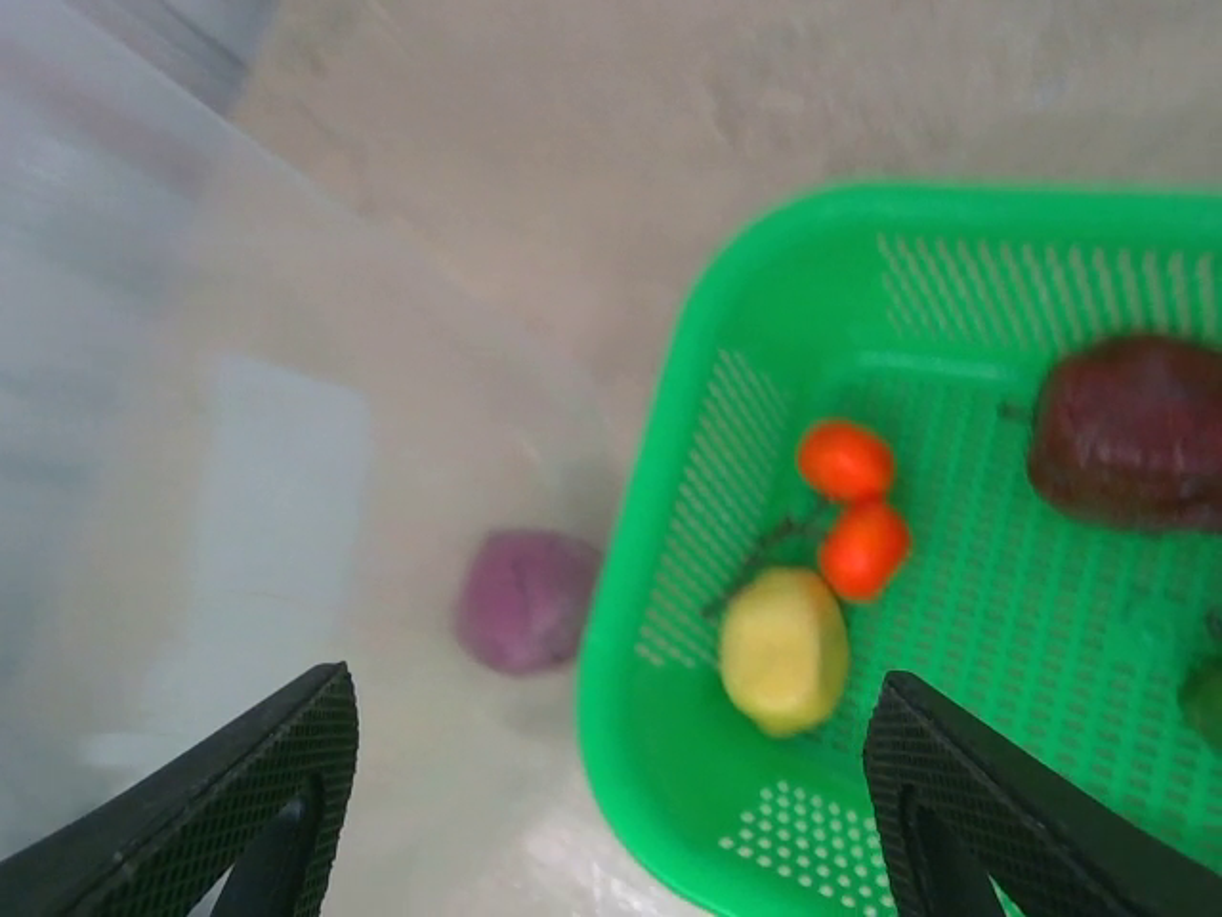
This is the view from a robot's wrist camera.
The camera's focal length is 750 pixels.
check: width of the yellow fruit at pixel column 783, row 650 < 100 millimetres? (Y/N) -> Y
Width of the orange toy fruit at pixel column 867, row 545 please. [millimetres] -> about 30 millimetres
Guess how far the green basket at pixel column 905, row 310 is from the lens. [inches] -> about 12.8 inches
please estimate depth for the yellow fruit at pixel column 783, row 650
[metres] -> about 0.306 metres
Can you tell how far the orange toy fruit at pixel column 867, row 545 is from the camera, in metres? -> about 0.304 metres
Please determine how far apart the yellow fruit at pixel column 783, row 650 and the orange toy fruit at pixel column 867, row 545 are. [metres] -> about 0.055 metres
